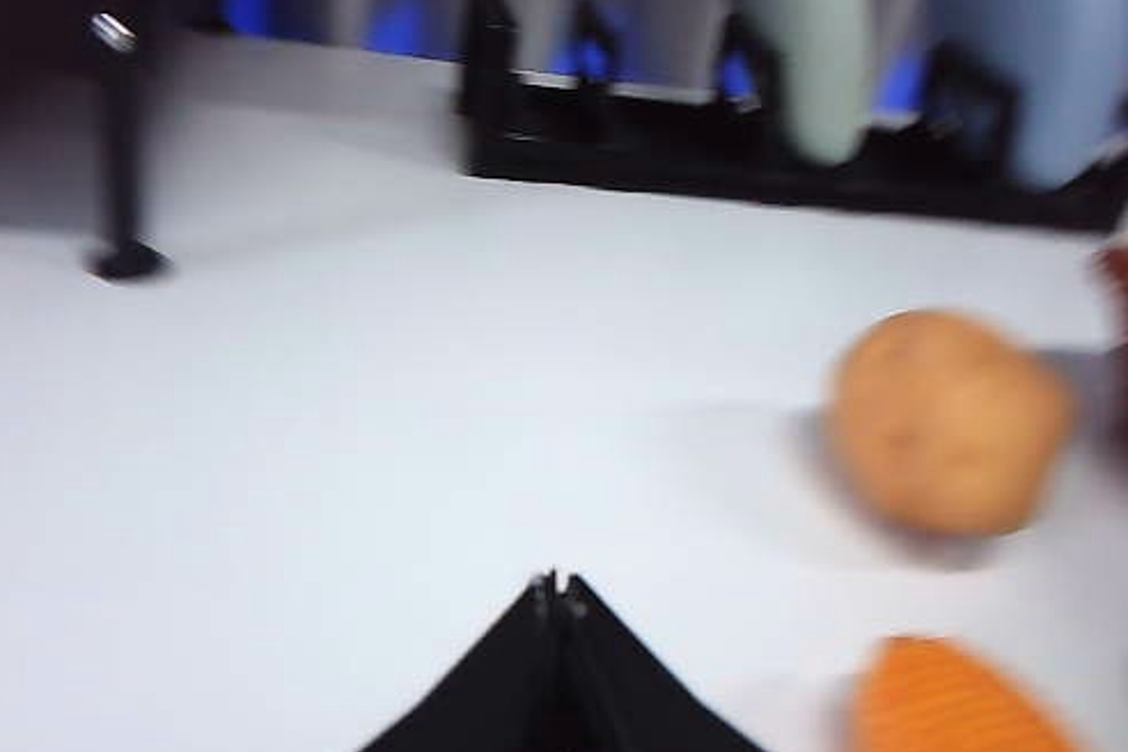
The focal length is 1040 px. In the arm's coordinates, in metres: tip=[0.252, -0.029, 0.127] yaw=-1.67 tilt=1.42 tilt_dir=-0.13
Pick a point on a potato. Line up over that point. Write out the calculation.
Potato: at (950, 423)
Spot straight below the gripper: below the picture
Error right in the picture ~ 0.127 m
Error up in the picture ~ 0.161 m
Picture right, in the arm's axes = (cos(yaw), sin(yaw)) = (cos(-1.67), sin(-1.67)) = (-0.099, -0.995)
Picture up, in the arm's axes = (-sin(yaw), cos(yaw)) = (0.995, -0.099)
Move = error right * picture right + error up * picture up = 0.127 * (-0.099, -0.995) + 0.161 * (0.995, -0.099) = (0.148, -0.142) m
Goal = tip + move = (0.252, -0.029) + (0.148, -0.142) = (0.400, -0.171) m
Length of the move = sqrt(0.148**2 + (-0.142)**2) = 0.205 m
Already lined up (within 0.02 m)? 0.205 >= 0.02, so no
